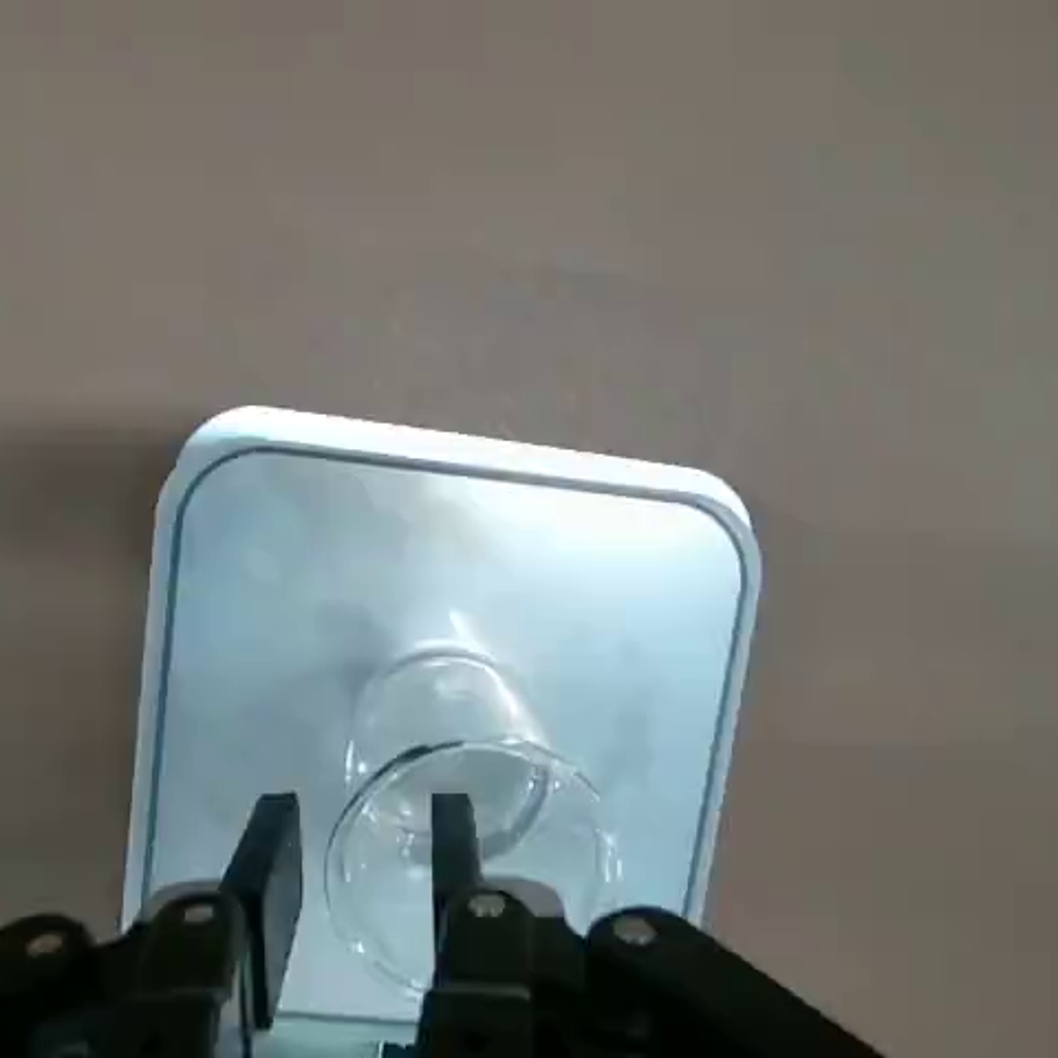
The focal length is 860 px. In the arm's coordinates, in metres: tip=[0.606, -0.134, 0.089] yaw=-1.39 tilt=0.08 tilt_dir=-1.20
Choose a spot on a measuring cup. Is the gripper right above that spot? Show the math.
Measuring cup: at (389, 865)
Where the gripper would land: (365, 742)
Error right in the picture ≈ 0.004 m
Error up in the picture ≈ -0.027 m
Picture right, in the arm's axes = (cos(yaw), sin(yaw)) = (cos(-1.39), sin(-1.39)) = (0.180, -0.984)
Picture up, in the arm's axes = (-sin(yaw), cos(yaw)) = (0.984, 0.180)
Move = error right * picture right + error up * picture up = 0.004 * (0.180, -0.984) + (-0.027) * (0.984, 0.180) = (-0.026, -0.009) m
Target = tip + move = (0.606, -0.134) + (-0.026, -0.009) = (0.580, -0.143) m
Length of the move = sqrt((-0.026)^2 + (-0.009)^2) = 0.028 m
Lined up (within 0.02 m)? 0.028 >= 0.02, so no
